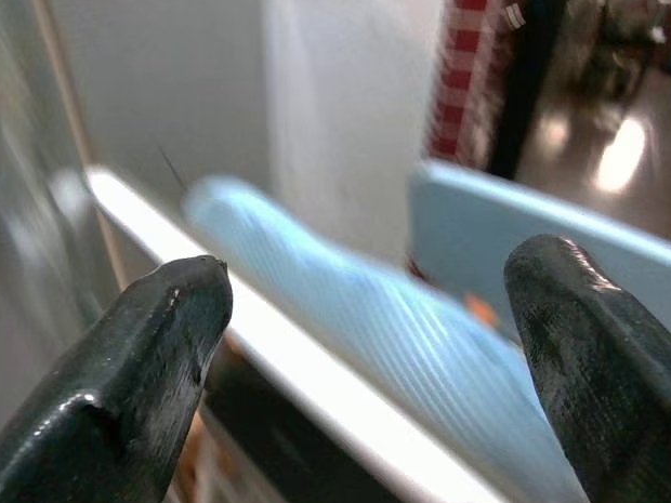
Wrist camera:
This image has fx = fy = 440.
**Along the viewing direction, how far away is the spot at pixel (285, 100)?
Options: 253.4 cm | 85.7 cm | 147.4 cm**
85.7 cm

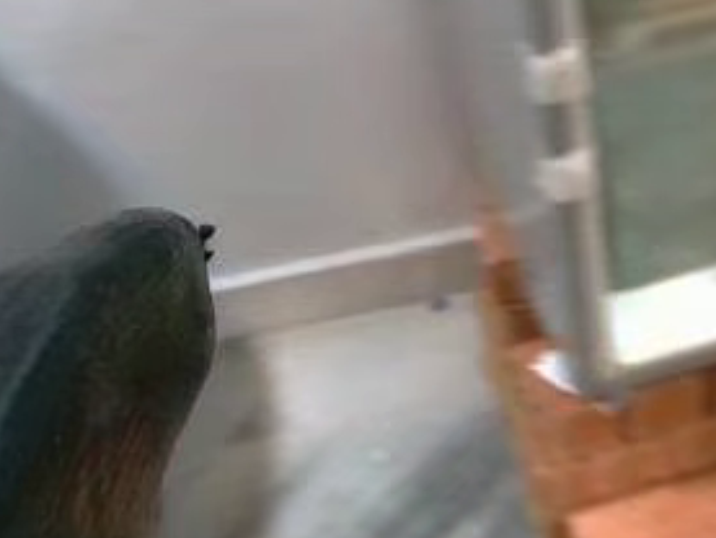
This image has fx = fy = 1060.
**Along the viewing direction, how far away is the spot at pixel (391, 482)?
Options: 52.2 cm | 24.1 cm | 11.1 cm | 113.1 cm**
113.1 cm

